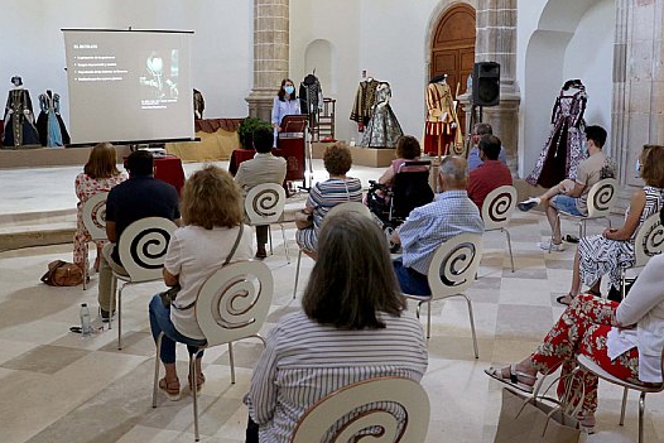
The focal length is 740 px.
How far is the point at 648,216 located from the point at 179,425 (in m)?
2.67

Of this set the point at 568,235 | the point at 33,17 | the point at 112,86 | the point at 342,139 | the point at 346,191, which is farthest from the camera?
the point at 342,139

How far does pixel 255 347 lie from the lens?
157 inches

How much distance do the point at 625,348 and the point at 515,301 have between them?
2.39m

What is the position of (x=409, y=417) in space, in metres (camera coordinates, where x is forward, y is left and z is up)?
(1.75, -0.18, -0.46)

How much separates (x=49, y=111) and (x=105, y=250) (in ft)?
29.9

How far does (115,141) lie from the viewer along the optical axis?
8.63 metres

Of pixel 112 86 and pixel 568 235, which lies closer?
pixel 568 235

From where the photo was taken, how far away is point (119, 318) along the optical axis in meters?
3.97

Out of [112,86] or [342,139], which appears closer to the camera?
[112,86]

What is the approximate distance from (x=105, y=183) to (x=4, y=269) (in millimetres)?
1558

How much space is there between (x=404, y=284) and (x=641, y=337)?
1426 mm

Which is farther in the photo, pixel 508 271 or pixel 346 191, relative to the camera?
pixel 508 271

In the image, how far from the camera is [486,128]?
22.1 feet

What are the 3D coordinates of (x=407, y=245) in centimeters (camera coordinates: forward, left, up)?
(367, -37, -12)

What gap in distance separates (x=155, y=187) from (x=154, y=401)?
4.00ft

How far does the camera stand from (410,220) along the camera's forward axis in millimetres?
3634

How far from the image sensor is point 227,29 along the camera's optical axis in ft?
48.8

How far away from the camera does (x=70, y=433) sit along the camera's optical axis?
3.03 metres

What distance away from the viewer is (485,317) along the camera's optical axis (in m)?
4.53

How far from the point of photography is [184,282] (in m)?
2.99

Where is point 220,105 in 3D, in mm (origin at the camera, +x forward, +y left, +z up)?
(15085, 2270, 2364)

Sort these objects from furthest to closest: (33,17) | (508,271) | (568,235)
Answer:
(33,17)
(568,235)
(508,271)
